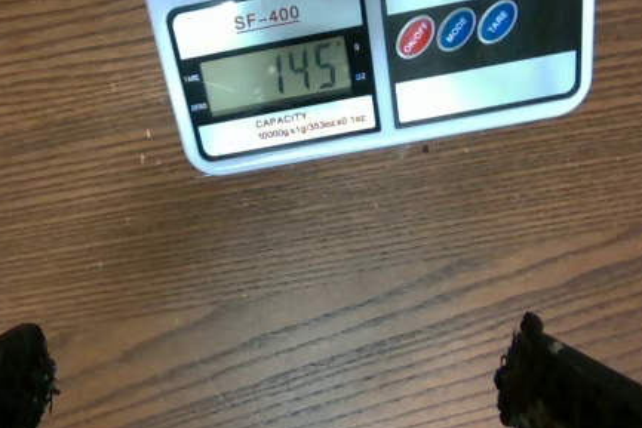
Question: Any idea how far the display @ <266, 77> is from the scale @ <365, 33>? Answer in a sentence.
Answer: In the real scene, the display @ <266, 77> and the scale @ <365, 33> are separated by 3.8 centimetres, point to point.

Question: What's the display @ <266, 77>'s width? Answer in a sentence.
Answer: To fit around the display @ <266, 77>, the fingers should spread 1.8 centimetres.

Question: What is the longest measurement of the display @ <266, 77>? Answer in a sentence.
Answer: The true length of the display @ <266, 77>, not its pixel size, is 5.1 centimetres.

